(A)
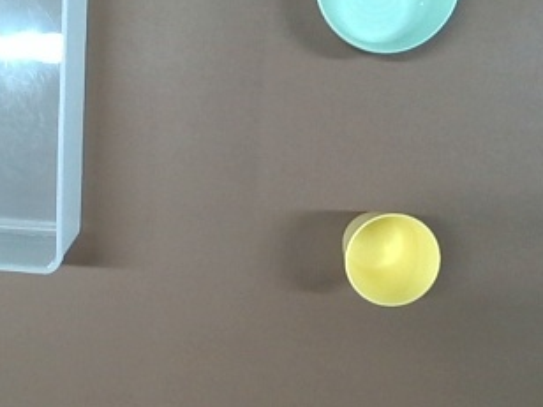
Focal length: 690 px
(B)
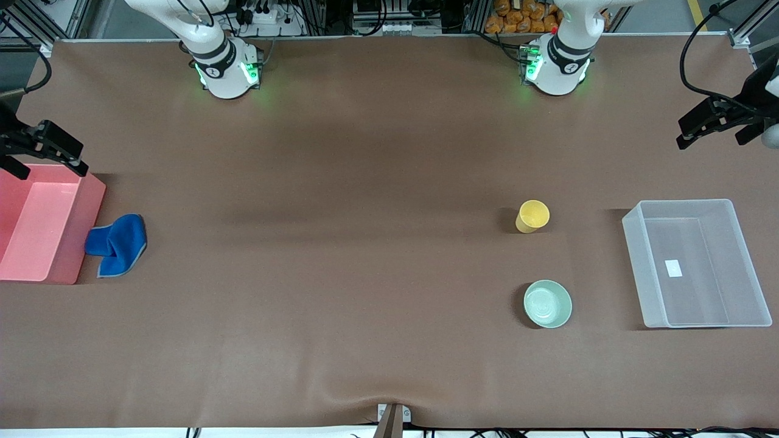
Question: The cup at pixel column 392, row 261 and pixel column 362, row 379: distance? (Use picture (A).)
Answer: 12.6 cm

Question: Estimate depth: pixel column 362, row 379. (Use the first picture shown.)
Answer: 65.9 cm

